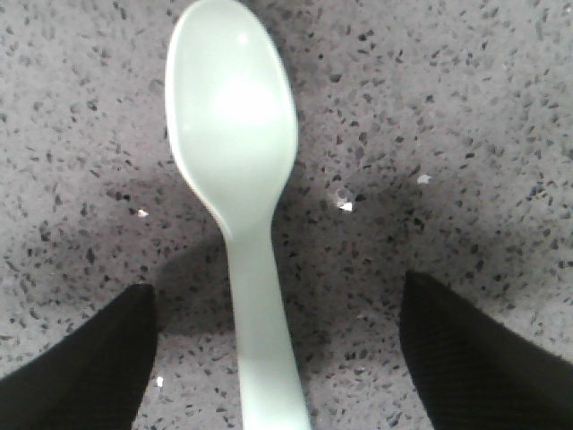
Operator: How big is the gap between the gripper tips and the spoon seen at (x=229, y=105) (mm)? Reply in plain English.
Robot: Straight-line range from the fingertips to the spoon seen at (x=229, y=105): 56 mm.
